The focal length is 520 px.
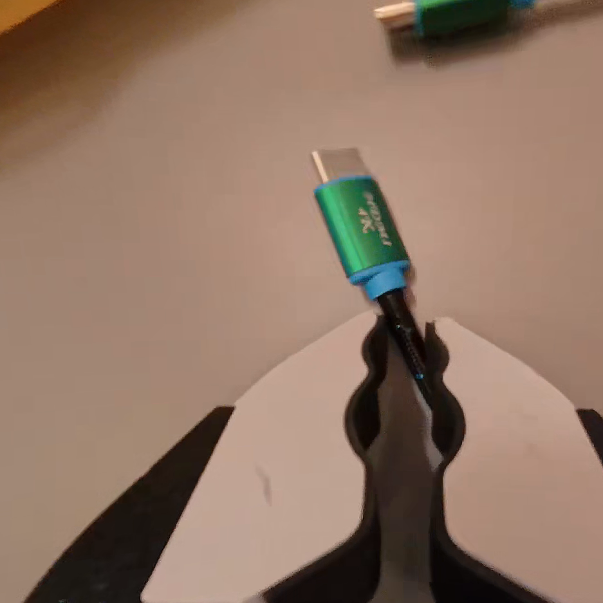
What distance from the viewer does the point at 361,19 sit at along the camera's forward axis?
16.5 cm

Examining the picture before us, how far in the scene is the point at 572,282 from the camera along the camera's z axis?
0.135m

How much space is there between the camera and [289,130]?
0.167 m

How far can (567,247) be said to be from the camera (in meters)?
0.137

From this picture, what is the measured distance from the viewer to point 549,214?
140mm

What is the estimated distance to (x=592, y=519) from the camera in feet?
0.207

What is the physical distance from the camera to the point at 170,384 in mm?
166

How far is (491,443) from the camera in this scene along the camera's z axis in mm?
79

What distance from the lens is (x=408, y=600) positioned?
0.134 metres
